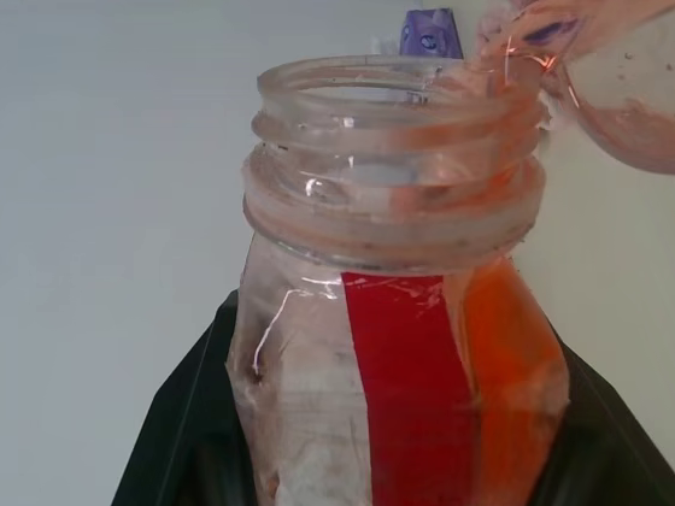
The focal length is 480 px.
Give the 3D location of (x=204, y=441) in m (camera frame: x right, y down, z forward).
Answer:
(-0.017, 0.024, 0.061)

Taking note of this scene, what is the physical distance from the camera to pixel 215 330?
0.074 m

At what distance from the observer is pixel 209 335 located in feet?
0.243

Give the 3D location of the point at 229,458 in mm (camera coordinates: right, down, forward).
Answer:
(-14, 27, 63)

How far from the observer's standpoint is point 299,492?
6.6 centimetres

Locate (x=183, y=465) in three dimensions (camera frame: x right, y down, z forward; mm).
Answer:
(-19, 26, 58)

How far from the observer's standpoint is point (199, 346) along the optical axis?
7.3 centimetres

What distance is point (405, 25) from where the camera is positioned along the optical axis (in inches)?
24.36

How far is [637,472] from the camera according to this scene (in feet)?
0.206

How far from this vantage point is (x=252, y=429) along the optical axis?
66mm

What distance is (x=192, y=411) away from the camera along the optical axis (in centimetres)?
6.4

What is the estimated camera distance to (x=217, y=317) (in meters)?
0.075
